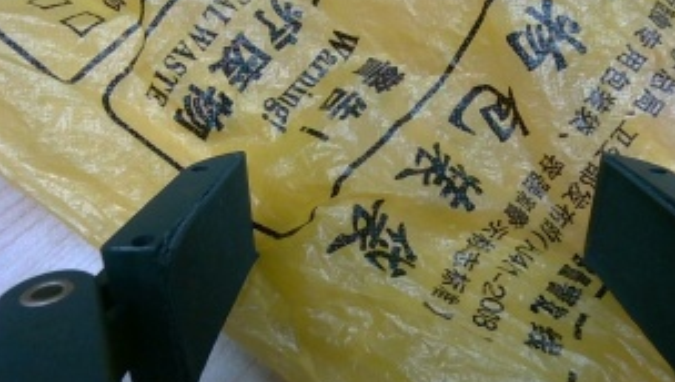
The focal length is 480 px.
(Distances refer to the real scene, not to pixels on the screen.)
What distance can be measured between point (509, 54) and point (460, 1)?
0.061ft

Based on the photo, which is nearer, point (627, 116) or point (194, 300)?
point (194, 300)

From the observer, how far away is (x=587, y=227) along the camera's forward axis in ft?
0.315

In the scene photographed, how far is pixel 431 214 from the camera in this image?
0.102m

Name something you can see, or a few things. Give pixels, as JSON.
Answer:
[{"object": "film", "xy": [467, 81]}]

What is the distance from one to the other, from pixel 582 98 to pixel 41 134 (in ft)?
0.427

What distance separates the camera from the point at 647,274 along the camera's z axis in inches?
3.12

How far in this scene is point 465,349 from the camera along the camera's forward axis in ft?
0.304

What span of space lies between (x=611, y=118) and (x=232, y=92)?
90 millimetres

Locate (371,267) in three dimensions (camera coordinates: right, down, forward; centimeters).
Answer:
(0.7, 1.6, 9.9)

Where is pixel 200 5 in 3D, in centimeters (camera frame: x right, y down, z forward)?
(-3.4, -4.7, 12.5)

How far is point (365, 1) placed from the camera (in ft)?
0.394

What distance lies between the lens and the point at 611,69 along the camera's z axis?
0.398ft

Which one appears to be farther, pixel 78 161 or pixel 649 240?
pixel 78 161

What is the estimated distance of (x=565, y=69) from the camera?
125 millimetres

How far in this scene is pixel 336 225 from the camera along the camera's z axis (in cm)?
10.1

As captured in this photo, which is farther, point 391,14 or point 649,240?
point 391,14

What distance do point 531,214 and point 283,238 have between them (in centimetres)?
5.4
